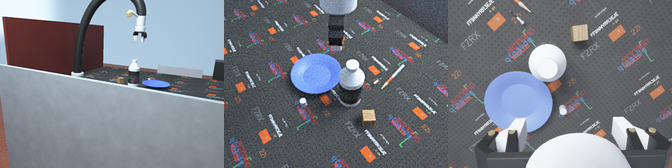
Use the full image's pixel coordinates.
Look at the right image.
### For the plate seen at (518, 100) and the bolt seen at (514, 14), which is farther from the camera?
plate

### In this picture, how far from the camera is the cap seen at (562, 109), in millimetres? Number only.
406

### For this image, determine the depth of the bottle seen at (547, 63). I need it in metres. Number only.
0.239

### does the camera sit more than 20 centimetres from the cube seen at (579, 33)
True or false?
true

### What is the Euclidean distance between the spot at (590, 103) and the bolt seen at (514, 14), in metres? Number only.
0.282

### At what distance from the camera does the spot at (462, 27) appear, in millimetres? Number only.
357

